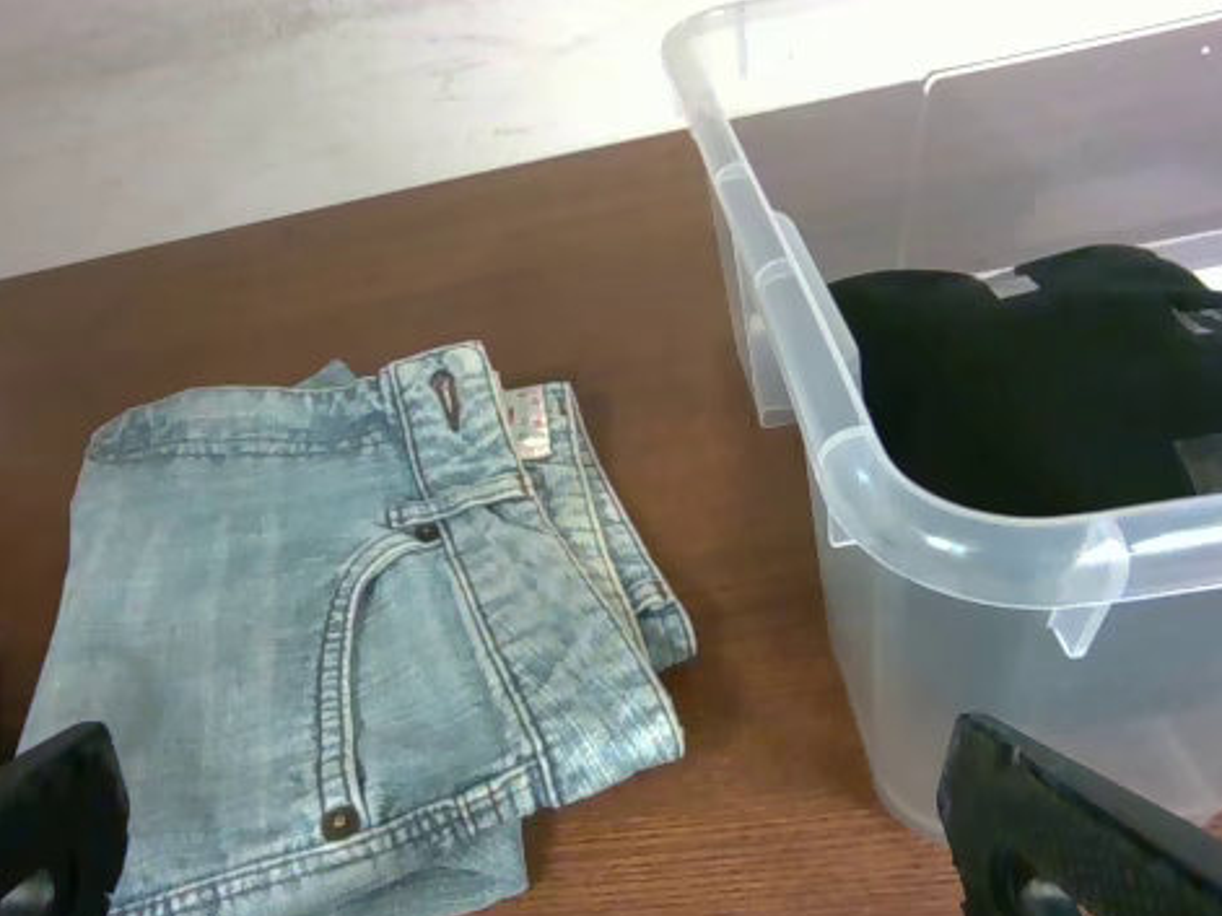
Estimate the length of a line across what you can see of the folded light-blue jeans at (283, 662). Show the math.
Actual size ~ 20.5 cm
Opposite edges: (33, 706), (669, 595)
Apparent size = sqrt((669 - 33)**2 + (706 - 595)**2) = 646 px
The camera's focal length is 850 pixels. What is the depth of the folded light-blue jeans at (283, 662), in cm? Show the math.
Distance from the camera = focal length * actual size / apparent size = 850 * 20.5 / 646 = 27.0 cm
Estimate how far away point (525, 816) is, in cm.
24.3
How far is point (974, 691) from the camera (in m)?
0.16
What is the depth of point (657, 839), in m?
0.23
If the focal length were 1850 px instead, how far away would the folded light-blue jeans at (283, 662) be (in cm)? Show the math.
Distance from the camera = focal length * actual size / apparent size = 1850 * 20.5 / 646 = 58.7 cm
